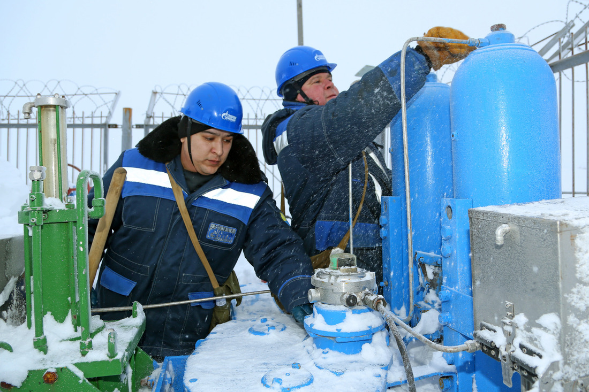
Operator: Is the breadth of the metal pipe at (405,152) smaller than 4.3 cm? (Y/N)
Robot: Y
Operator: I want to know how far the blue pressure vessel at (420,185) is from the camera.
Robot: Roughly 207.7 cm from the viewpoint.
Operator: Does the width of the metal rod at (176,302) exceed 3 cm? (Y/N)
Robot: N
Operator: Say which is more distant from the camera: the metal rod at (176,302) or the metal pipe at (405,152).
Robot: I think the metal rod.
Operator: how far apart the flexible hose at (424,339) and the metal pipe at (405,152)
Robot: About 64.3 cm, straight-line.
